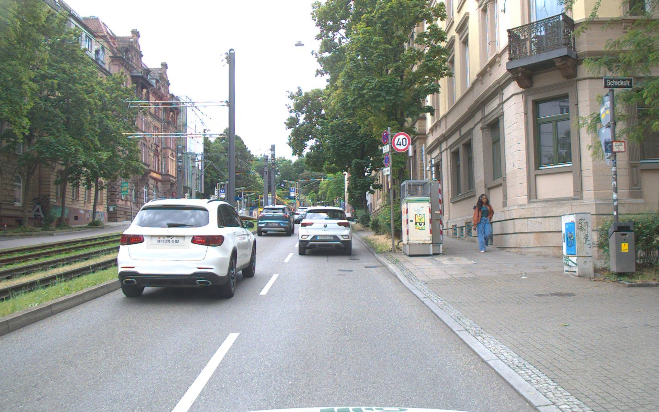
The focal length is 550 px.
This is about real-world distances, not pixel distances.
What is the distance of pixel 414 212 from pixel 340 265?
254cm

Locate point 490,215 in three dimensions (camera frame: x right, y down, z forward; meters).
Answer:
(4.63, 0.36, 16.43)

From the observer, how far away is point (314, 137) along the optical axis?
38.2 meters

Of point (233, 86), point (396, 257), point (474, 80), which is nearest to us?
point (396, 257)

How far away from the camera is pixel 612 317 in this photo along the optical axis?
727 centimetres

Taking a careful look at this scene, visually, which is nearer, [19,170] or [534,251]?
[534,251]

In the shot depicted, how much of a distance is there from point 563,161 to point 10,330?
43.5 feet

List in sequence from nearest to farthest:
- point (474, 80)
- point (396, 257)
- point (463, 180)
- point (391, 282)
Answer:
point (391, 282) → point (396, 257) → point (474, 80) → point (463, 180)

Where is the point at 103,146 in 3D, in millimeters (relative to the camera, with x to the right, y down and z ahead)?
(-17540, -4026, 42000)

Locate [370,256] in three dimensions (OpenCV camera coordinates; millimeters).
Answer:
(1215, 1727, 18723)

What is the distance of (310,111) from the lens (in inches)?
1539

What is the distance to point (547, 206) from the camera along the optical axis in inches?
572

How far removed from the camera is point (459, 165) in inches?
929

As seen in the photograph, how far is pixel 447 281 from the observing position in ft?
37.3

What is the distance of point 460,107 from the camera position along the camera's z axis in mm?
22345

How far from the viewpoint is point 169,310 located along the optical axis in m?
8.47

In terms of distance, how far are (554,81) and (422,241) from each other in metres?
5.49

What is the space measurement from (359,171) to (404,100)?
16193 mm

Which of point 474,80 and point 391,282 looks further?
point 474,80

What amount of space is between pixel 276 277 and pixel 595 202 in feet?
27.0

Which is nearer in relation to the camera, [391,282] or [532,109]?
[391,282]

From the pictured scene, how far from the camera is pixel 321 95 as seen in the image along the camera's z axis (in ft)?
133

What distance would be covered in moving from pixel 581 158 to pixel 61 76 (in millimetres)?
31834
